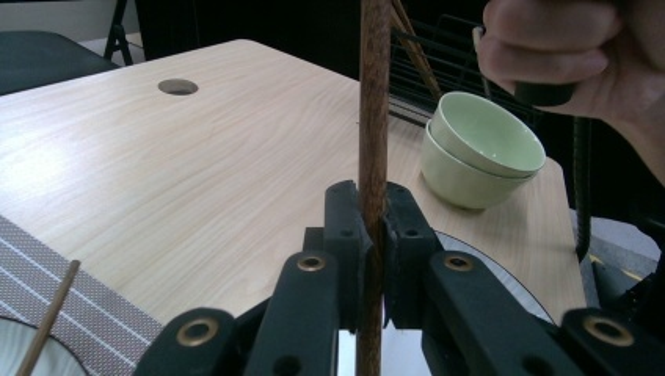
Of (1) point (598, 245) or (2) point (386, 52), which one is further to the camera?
(1) point (598, 245)

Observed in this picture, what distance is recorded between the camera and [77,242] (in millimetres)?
241

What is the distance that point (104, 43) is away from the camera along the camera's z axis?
1.445m

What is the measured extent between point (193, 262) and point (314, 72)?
0.436 metres

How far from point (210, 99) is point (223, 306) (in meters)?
0.302

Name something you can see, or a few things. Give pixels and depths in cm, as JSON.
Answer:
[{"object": "chopstick", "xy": [375, 94], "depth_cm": 8.2}]

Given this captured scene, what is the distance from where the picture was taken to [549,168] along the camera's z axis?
0.508 metres

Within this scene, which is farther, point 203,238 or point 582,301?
point 582,301

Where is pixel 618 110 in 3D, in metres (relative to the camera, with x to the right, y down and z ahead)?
(0.140, -0.037, 0.164)

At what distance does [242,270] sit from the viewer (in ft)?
0.829

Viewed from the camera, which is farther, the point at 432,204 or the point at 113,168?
the point at 432,204

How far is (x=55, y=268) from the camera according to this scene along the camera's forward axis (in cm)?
22.2

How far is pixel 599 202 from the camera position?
130.0 cm

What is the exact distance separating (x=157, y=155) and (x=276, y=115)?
6.51 inches

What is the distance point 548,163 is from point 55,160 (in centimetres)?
61.9

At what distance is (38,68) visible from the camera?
0.836m

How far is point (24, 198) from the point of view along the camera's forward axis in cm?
26.0

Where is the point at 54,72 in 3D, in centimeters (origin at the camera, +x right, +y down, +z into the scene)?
(-69.0, -28.4, 83.6)
